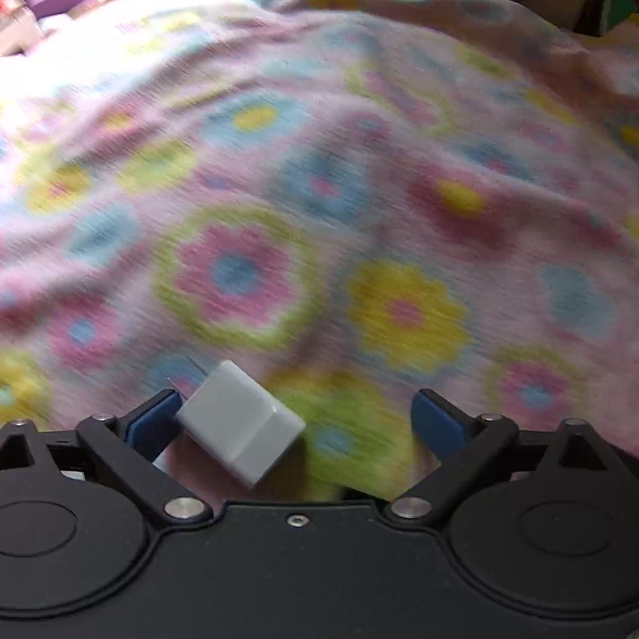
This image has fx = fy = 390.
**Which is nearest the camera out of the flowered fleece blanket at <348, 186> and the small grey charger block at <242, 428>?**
the small grey charger block

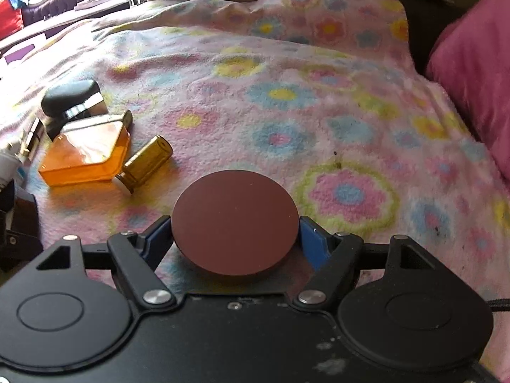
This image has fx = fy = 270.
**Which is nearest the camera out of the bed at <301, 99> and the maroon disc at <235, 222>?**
the maroon disc

